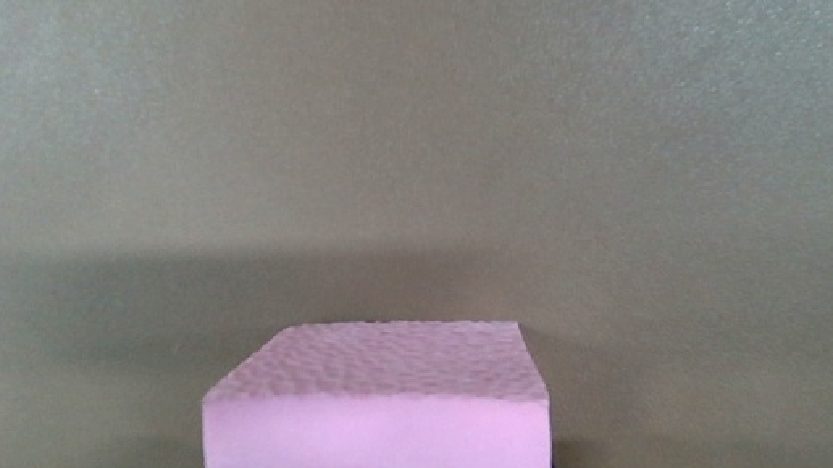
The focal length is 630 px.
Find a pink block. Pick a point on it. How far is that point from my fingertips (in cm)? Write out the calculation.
Where the fingertips would meet: pixel (400, 441), depth ≈ 16.4 cm
Pink block: pixel (378, 454), depth ≈ 10.3 cm
Forward = object depth - fingertip depth = 10.3 - 16.4 = -6.1 cm
Right of the fingertips ≈ 0.0 cm
Down from the fingertips ≈ -2.0 cm
Straight-line distance = √(forward² + right² + down²) = √((-6.1)² + 0.0² + (-2.0)²) = 6.4 cm
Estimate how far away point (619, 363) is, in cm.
16.0
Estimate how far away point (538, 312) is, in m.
0.161
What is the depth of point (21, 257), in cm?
17.7
